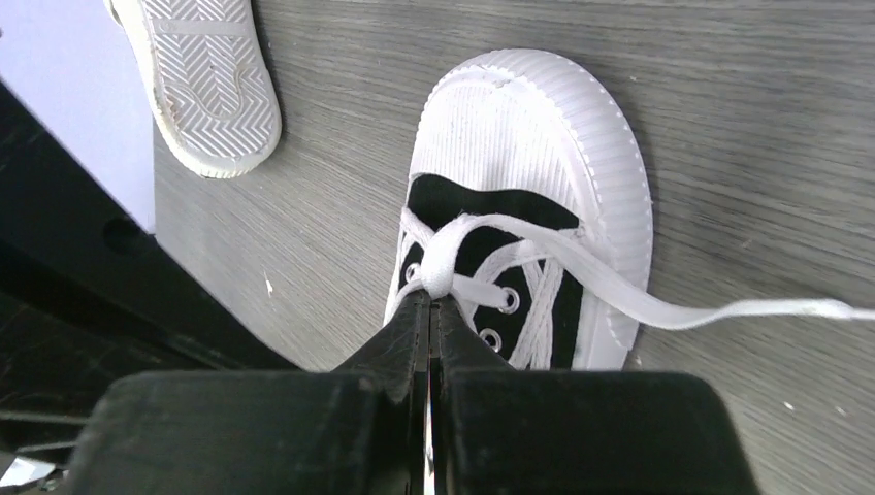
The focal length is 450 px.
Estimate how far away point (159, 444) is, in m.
0.03
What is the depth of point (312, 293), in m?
0.33
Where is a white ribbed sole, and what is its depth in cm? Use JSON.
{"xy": [575, 164], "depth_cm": 13.5}
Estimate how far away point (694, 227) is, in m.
0.15
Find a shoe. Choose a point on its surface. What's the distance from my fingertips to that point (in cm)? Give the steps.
Where the fingertips would meet: pixel (430, 299), depth ≈ 14.9 cm
Shoe: pixel (211, 95), depth ≈ 28.8 cm
Ahead = object depth - fingertip depth = 28.8 - 14.9 = 13.9 cm
Right of the fingertips ≈ -14.6 cm
Down from the fingertips ≈ -11.7 cm
Distance = √(ahead² + right² + down²) = √(13.9² + (-14.6)² + (-11.7)²) = 23.3 cm
